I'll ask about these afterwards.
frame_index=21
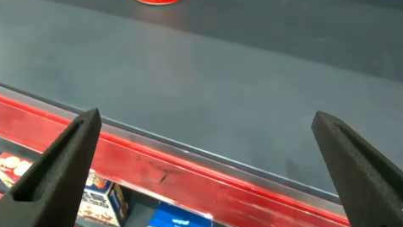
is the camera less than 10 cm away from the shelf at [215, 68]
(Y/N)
N
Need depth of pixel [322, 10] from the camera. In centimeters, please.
Approximately 31 cm
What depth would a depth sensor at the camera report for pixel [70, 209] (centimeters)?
Approximately 9 cm
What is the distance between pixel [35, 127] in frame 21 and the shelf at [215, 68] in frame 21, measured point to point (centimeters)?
Approximately 15 cm
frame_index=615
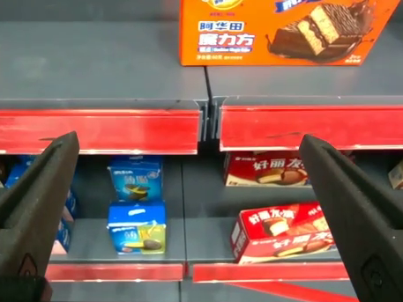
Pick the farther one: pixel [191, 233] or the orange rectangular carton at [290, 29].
Pixel [191, 233]
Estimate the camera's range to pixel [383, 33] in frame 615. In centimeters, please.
Approximately 34 cm
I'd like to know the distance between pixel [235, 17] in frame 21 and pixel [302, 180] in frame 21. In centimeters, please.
Approximately 18 cm
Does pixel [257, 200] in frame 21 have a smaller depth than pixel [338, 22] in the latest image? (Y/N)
Y
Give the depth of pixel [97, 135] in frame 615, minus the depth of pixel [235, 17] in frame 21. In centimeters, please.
-5 cm
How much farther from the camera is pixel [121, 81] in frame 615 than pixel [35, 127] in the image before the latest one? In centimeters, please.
5 cm
